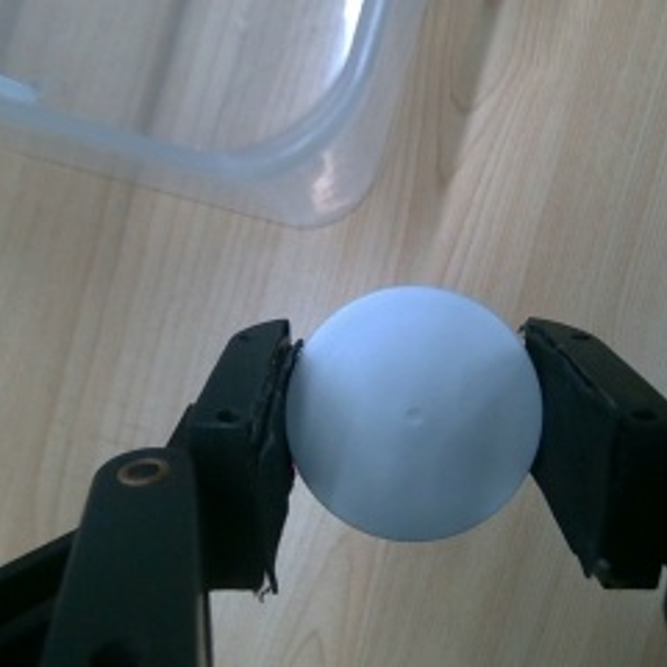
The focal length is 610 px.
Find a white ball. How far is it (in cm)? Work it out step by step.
Pixel: (415, 390)
Endpoints: (414, 287), (414, 537)
Apparent span = 537 - 287 = 250 px
Physical span: about 3.7 cm
Distance from the camera = focal length * physical span / apparent span = 610 * 3.7 / 250 = 9.0 cm
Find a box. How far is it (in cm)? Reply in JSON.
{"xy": [220, 101], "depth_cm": 24.0}
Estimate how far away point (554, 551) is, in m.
0.223
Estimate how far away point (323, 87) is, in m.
0.235
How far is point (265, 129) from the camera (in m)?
0.237
